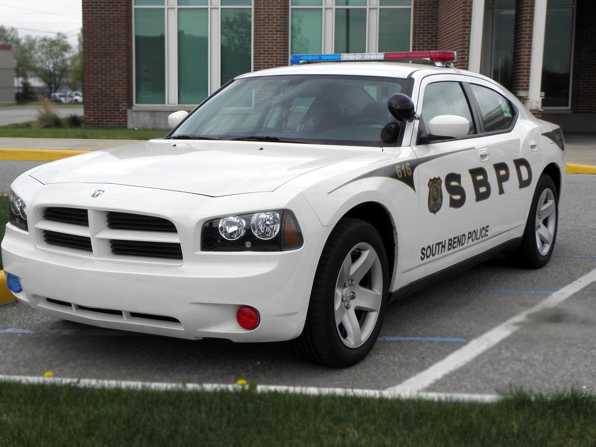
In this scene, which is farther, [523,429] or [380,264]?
[380,264]

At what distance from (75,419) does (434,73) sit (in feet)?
10.8

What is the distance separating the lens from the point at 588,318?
467 centimetres

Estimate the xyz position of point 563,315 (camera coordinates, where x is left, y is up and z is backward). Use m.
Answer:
(-1.76, -0.61, -4.72)

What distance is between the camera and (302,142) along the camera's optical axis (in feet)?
14.3

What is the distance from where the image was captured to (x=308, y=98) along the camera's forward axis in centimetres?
468

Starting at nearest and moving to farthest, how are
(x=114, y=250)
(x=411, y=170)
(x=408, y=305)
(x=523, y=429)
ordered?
(x=523, y=429) → (x=114, y=250) → (x=411, y=170) → (x=408, y=305)

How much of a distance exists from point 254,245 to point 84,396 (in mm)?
1031

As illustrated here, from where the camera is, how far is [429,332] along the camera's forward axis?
4382 mm

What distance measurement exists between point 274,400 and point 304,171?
1151mm

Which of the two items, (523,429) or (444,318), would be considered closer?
(523,429)

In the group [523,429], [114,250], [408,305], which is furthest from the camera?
[408,305]

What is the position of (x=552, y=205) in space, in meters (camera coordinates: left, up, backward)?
(-2.17, 0.15, -6.11)

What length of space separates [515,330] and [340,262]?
1.49 meters

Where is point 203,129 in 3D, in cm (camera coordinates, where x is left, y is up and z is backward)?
(66, 65, -492)

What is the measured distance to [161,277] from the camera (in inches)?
129

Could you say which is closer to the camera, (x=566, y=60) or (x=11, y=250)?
(x=11, y=250)

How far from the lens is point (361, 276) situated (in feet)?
12.4

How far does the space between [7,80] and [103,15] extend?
58.8m

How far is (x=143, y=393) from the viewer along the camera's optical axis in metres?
3.19

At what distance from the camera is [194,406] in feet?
10.1

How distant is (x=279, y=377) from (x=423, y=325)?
1290mm

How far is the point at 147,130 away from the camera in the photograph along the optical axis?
804 inches
